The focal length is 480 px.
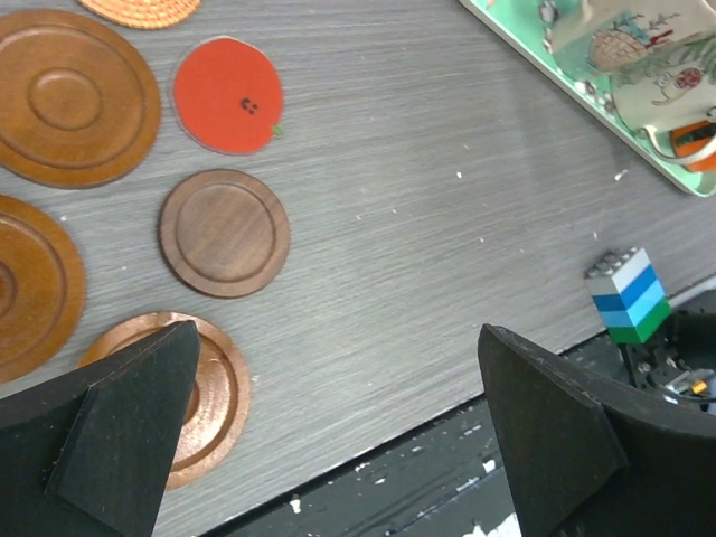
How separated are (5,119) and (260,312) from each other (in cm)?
19.2

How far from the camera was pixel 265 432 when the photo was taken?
33.3cm

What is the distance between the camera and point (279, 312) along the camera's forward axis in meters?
0.35

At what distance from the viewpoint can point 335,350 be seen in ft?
1.19

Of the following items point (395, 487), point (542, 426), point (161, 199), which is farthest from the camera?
point (395, 487)

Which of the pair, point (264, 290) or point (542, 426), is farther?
point (264, 290)

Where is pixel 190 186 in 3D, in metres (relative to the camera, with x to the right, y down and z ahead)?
(-0.112, -0.055, 0.320)

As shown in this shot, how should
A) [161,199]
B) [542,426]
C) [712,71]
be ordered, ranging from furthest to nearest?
[712,71] → [161,199] → [542,426]

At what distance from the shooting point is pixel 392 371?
385 millimetres

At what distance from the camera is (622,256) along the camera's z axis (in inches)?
19.61

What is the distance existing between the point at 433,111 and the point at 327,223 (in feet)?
0.50

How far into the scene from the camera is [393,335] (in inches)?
15.29

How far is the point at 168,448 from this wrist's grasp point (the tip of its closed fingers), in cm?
5.7

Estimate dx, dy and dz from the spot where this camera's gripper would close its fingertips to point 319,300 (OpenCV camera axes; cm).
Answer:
(-2.2, 0.5, 21.3)

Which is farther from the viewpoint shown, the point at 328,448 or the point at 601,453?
the point at 328,448

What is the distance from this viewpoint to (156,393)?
11.4 centimetres

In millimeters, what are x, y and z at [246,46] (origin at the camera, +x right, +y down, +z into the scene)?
(-82, -164, 352)

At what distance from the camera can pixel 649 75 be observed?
0.51m

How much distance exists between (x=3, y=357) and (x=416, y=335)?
28.1 centimetres

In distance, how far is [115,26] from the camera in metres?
0.31

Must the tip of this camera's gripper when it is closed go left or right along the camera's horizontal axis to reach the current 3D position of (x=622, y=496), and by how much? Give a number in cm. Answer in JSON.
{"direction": "right", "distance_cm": 4.8}

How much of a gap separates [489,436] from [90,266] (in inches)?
13.49

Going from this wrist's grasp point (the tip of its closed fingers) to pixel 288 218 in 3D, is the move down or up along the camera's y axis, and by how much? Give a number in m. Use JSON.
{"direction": "up", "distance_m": 0.055}

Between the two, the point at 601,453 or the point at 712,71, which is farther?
the point at 712,71

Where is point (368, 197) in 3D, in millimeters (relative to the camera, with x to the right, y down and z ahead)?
(8, -57, 391)

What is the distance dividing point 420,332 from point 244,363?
15.0cm

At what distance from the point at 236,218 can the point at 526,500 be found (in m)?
0.27
